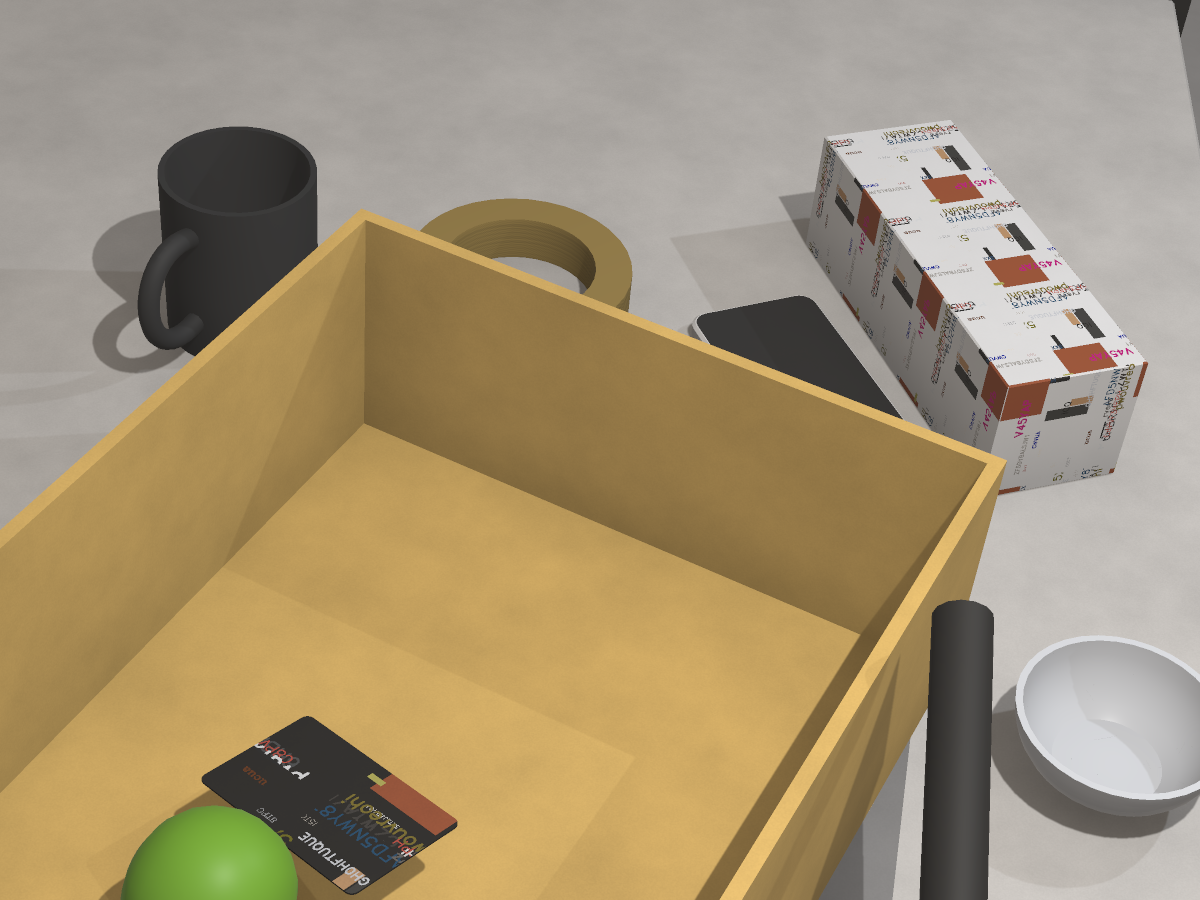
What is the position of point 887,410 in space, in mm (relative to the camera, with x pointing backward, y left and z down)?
(-1045, -138, -19)

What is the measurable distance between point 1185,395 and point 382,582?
42.2 centimetres

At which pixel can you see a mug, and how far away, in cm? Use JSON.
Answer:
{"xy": [225, 245], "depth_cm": 99.7}

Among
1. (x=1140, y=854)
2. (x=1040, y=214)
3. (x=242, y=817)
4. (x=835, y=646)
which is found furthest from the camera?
(x=1040, y=214)

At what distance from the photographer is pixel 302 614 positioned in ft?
3.024

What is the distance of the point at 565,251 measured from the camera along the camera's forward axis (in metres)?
1.115

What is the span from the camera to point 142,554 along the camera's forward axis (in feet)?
2.855

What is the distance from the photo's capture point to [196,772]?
2.801ft

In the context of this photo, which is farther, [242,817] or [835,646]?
[835,646]

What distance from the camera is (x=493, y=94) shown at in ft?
4.072

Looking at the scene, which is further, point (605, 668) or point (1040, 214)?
point (1040, 214)

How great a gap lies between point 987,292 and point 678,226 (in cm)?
20.2

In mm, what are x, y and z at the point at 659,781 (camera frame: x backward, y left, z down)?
(-869, -24, 133)

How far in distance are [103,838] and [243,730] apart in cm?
7.3

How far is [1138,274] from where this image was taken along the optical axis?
1.159 m

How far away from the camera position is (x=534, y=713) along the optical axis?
89.0cm

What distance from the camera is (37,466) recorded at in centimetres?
98.2

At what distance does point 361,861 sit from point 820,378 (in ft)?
1.263

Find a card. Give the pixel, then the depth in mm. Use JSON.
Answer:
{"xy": [330, 804], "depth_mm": 805}
